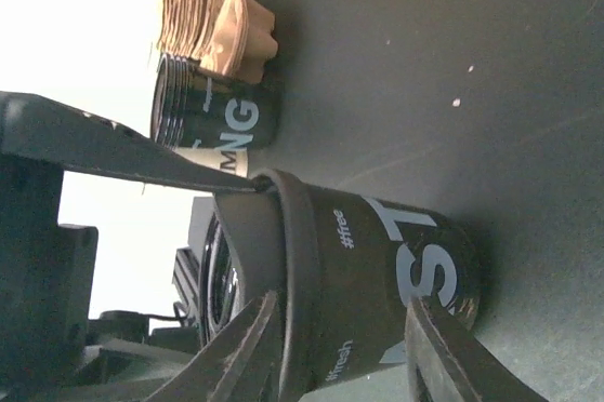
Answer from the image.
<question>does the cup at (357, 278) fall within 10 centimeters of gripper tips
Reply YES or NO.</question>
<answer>YES.</answer>
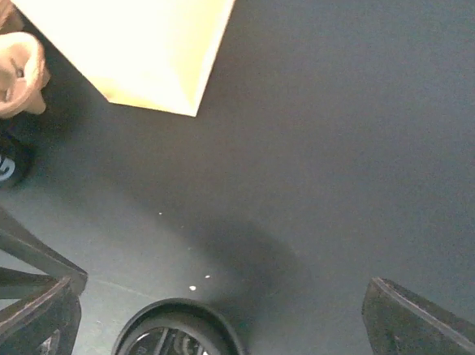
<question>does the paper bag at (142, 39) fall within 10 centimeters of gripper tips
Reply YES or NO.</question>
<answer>NO.</answer>
